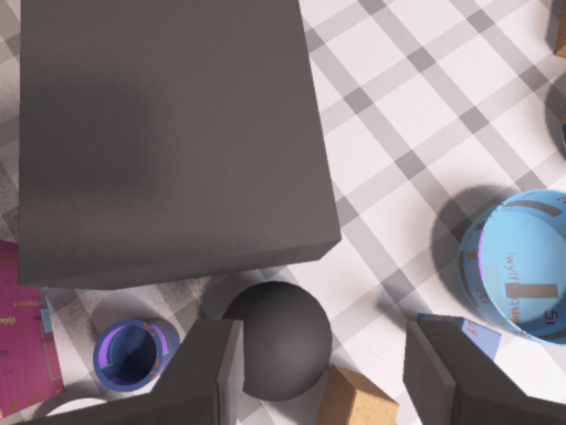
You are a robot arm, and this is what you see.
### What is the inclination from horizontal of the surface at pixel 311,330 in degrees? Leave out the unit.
38

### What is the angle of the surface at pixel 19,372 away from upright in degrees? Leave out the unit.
0

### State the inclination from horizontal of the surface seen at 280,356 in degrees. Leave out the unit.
10

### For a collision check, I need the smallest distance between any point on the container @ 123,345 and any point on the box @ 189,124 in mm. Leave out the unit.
18

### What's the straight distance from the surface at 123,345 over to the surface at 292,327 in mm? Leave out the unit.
100

